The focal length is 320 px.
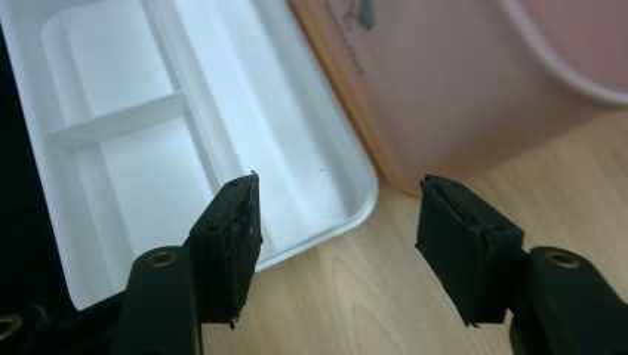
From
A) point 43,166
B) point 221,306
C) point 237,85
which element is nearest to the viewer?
point 221,306

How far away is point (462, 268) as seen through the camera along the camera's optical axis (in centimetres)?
7.8

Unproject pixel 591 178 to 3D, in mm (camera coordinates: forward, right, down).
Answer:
(221, 192, 1)

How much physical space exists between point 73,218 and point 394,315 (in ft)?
0.60

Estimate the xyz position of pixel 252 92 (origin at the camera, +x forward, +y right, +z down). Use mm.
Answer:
(210, -40, -55)

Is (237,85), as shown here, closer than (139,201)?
No

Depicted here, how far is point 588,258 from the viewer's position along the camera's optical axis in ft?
0.67

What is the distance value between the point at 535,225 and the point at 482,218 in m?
0.17

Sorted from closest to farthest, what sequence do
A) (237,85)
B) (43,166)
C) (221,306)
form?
(221,306)
(43,166)
(237,85)

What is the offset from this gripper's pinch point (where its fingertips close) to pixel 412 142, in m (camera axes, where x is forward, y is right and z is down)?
(0.058, 0.044, -0.025)

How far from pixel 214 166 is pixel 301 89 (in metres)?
0.08

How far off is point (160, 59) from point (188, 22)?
0.112 ft

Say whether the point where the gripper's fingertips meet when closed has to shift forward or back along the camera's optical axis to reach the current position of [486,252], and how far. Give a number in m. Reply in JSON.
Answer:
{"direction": "back", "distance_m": 0.042}

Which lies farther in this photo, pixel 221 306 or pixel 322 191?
pixel 322 191

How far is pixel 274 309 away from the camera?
174 mm

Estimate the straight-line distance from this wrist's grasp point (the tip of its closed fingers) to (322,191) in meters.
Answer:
0.08

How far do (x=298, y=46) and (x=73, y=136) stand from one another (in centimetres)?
14.7

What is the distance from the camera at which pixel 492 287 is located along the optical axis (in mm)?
72

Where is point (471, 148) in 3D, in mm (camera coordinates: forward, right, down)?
(146, 72, -13)

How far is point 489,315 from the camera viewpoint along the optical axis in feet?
0.24

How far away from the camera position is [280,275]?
17.9 cm

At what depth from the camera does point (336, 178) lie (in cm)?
19.9

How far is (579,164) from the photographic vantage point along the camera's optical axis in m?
0.22

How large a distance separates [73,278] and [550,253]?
0.639 feet

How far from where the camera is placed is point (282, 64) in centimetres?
21.8

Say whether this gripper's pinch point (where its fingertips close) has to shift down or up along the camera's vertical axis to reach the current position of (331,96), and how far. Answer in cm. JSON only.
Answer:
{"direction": "up", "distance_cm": 6.0}

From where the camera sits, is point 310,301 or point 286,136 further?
point 286,136
